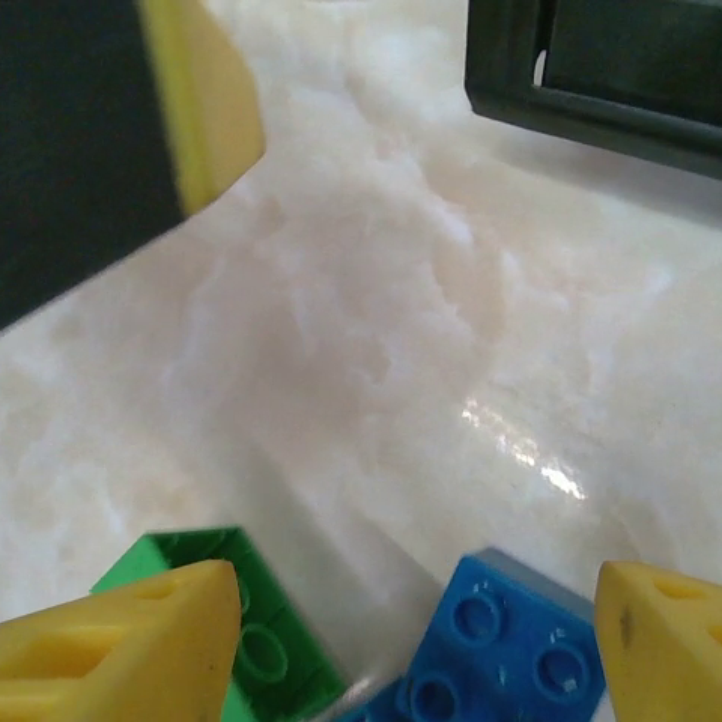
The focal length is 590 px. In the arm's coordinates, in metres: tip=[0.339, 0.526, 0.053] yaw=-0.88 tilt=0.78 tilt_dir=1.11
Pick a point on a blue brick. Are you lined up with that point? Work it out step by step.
Blue brick: pixel (509, 653)
Spot straight below the gripper: (454, 579)
Offset right in the image ~ 0.011 m
Offset up in the image ~ -0.012 m
Image right, in the arm's axes = (cos(yaw), sin(yaw)) = (cos(-0.88), sin(-0.88)) = (0.637, -0.771)
Image up, in the arm's axes = (-sin(yaw), cos(yaw)) = (0.771, 0.637)
Move = offset right * image right + offset up * image up = 0.011 * (0.637, -0.771) + (-0.012) * (0.771, 0.637) = (-0.002, -0.016) m
Target = tip + move = (0.339, 0.526) + (-0.002, -0.016) = (0.337, 0.510) m
Distance to move = sqrt((-0.002)**2 + (-0.016)**2) = 0.016 m
Lined up (within 0.02 m)? 0.016 < 0.02, so yes
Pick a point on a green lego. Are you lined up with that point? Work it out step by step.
Green lego: pixel (285, 677)
Spot straight below the gripper: (454, 579)
Offset right in the image ~ -0.040 m
Offset up in the image ~ -0.022 m
Image right, in the arm's axes = (cos(yaw), sin(yaw)) = (cos(-0.88), sin(-0.88)) = (0.637, -0.771)
Image up, in the arm's axes = (-sin(yaw), cos(yaw)) = (0.771, 0.637)
Move = offset right * image right + offset up * image up = -0.040 * (0.637, -0.771) + (-0.022) * (0.771, 0.637) = (-0.042, 0.017) m
Target = tip + move = (0.339, 0.526) + (-0.042, 0.017) = (0.297, 0.543) m
Distance to move = sqrt((-0.042)**2 + 0.017**2) = 0.045 m
Lined up (within 0.02 m)? 0.045 >= 0.02, so no
